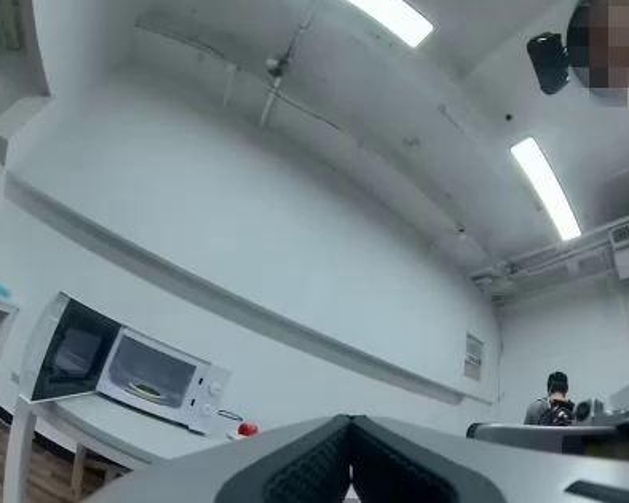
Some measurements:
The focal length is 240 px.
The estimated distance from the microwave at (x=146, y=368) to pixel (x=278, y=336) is 99 cm.
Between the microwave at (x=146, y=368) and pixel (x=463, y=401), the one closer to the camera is the microwave at (x=146, y=368).
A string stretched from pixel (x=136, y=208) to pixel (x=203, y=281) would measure 72 cm.
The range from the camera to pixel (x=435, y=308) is 235 cm.
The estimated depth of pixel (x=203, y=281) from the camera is 158 cm.
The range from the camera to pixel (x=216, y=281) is 158 cm.
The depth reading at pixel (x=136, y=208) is 154 cm.
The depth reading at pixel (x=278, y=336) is 171 cm.
